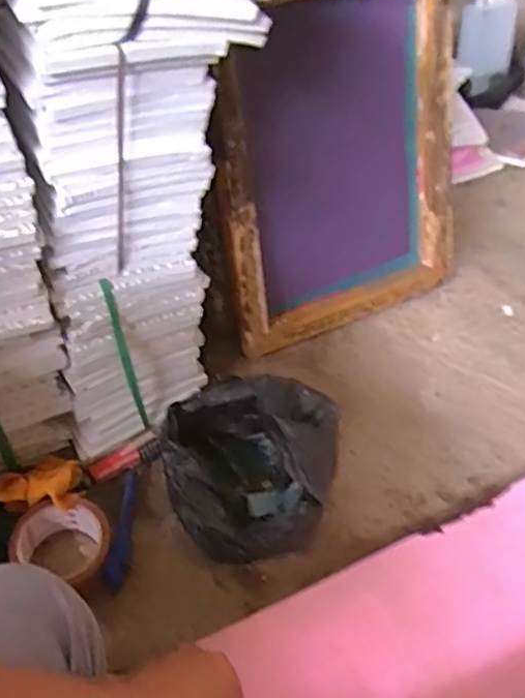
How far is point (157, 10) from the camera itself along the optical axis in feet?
1.56

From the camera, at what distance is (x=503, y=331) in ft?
3.10

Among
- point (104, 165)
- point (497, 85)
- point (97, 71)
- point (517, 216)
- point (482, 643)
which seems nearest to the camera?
point (97, 71)

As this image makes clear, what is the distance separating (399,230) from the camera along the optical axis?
95.7cm

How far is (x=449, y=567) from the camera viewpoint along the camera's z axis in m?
0.69

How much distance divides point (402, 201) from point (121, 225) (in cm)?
47.3

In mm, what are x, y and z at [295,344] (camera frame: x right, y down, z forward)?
(44, -7, 894)

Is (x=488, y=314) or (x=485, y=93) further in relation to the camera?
(x=485, y=93)

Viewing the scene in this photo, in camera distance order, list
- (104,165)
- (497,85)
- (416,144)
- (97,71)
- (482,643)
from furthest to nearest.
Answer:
(497,85) → (416,144) → (482,643) → (104,165) → (97,71)

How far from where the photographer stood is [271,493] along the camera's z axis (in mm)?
685

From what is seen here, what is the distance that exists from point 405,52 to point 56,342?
21.63 inches

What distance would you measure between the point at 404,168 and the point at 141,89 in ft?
1.59

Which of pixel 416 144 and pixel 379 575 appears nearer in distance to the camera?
pixel 379 575

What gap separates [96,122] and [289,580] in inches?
19.31

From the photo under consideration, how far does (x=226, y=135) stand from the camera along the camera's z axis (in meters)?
0.70

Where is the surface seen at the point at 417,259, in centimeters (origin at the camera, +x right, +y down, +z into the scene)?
(22.7, -13.4, 98.3)

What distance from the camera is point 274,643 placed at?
0.64 metres

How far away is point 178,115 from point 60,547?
0.45 metres

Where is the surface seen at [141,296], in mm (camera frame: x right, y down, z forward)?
(-125, -55, 670)

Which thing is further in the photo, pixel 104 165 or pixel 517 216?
pixel 517 216

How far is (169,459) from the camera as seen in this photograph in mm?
650

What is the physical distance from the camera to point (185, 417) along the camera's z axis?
2.232ft

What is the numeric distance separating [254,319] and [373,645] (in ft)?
1.25
